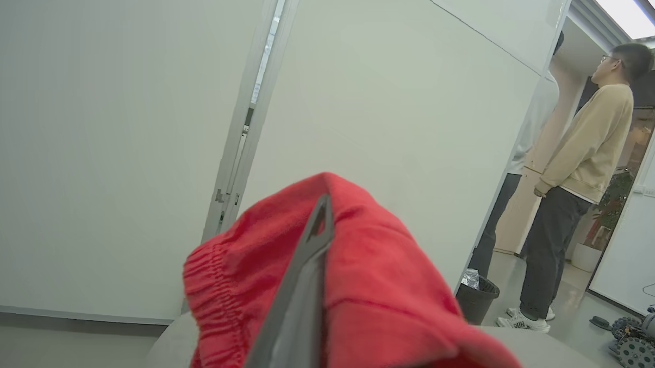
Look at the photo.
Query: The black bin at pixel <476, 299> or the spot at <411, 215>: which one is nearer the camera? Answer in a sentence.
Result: Of the black bin at pixel <476, 299> and the spot at <411, 215>, the lower depth value goes to the spot at <411, 215>.
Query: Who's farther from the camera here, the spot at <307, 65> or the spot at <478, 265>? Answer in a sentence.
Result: Seen from the camera, of the spot at <307, 65> and the spot at <478, 265> the further one is the spot at <478, 265>.
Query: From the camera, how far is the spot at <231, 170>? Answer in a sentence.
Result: The distance from the camera to the spot at <231, 170> is 75.8 centimeters.
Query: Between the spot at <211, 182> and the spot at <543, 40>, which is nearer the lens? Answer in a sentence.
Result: In the comparison between the spot at <543, 40> and the spot at <211, 182>, the closer to the camera is the spot at <211, 182>.
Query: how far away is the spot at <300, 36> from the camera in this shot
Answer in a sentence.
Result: The camera sees the spot at <300, 36> at a depth of 72.6 centimeters.
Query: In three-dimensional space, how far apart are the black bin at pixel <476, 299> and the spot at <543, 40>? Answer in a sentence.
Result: The straight-line distance between the black bin at pixel <476, 299> and the spot at <543, 40> is 111.2 centimeters.
